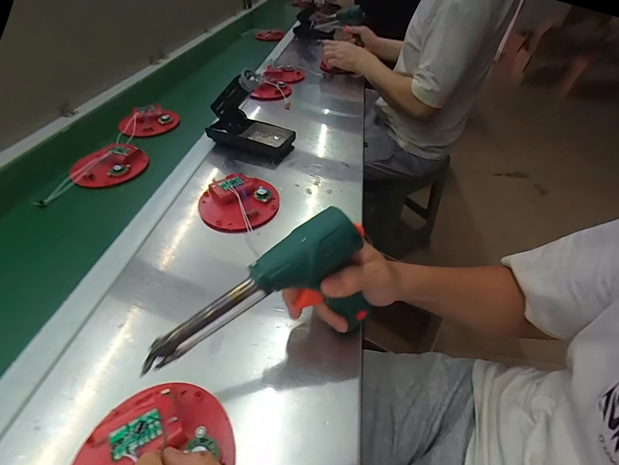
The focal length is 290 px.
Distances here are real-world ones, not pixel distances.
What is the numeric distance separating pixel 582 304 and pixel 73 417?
0.484 m

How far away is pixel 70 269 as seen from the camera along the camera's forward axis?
498 mm

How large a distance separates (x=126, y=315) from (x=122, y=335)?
0.024m

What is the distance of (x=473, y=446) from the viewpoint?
0.321 metres

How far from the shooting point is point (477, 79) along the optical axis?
30.13 inches

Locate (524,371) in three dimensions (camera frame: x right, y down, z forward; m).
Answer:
(0.285, 0.183, 0.384)

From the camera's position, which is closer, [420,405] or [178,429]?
[178,429]

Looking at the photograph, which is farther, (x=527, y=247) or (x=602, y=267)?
(x=527, y=247)

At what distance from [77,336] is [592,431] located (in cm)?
48.4

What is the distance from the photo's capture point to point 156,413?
23.7 centimetres

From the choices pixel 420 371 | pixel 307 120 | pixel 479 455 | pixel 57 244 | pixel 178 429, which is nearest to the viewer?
pixel 178 429

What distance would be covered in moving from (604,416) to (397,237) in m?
1.280

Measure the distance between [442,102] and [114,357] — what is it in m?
0.836

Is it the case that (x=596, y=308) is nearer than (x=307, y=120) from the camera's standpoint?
Yes

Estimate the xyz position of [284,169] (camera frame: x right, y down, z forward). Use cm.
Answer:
(-4.8, -12.1, 55.5)

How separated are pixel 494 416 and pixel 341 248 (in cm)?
30.0

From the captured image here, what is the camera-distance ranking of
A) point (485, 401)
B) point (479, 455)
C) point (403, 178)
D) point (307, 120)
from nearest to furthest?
point (479, 455)
point (485, 401)
point (403, 178)
point (307, 120)

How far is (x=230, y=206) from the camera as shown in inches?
17.24

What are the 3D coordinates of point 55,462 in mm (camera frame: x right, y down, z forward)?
(-202, 183, 231)

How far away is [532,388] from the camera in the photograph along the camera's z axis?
35.3 centimetres

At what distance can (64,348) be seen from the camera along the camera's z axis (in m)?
0.299

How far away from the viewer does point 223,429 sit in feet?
0.818

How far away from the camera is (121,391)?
268 mm
